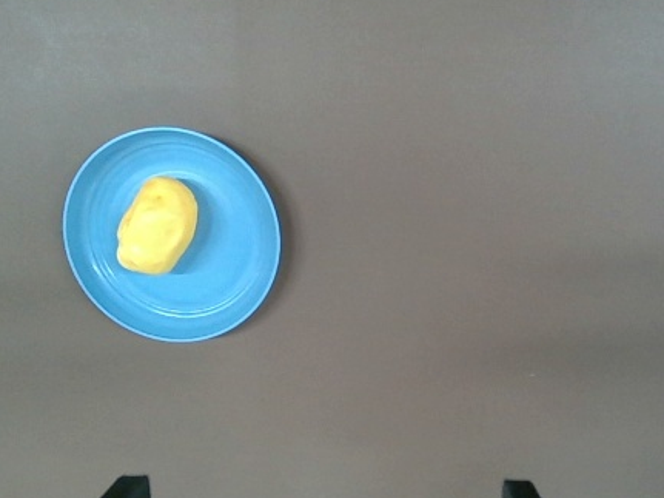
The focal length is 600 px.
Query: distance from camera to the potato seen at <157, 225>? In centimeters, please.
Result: That's 52.0 cm.
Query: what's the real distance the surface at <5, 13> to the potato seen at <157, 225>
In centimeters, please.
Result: Just about 23.2 cm.
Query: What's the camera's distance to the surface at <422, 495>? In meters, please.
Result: Depth: 0.607 m.
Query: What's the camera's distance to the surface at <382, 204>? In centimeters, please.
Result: The camera is 55.0 cm from the surface at <382, 204>.
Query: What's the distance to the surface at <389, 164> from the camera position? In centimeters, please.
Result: Estimated at 54.3 cm.
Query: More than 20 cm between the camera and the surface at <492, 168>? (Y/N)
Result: Y
